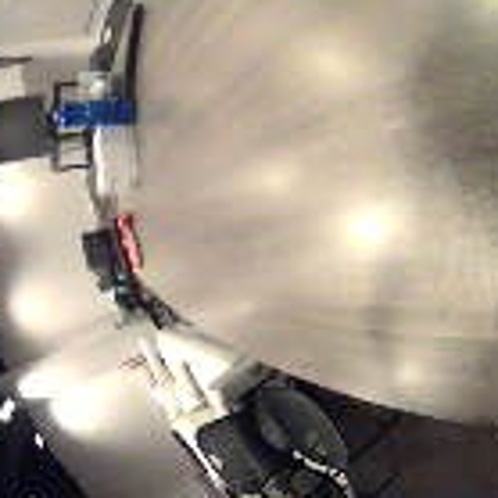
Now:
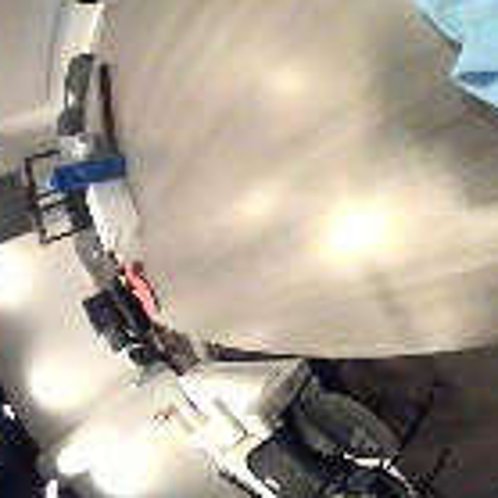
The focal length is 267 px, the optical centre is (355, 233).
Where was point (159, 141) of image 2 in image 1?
[173, 94]
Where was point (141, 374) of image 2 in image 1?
[123, 317]
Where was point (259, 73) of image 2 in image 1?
[284, 40]
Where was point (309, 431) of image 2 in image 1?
[266, 421]
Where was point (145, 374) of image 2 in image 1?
[126, 318]
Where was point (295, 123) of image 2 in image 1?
[309, 105]
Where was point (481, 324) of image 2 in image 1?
[465, 392]
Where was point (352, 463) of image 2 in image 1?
[300, 463]
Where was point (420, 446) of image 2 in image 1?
[371, 463]
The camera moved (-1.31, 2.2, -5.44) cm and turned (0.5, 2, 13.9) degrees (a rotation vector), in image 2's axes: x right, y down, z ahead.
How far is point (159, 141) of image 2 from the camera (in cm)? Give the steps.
Match in image 1: (173, 94)
Lens distortion: too large to triangulate
Depth ≈ 48.8 cm
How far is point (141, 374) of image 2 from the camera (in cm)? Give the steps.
Match in image 1: (123, 317)
Lens distortion: too large to triangulate
Depth ≈ 334.3 cm
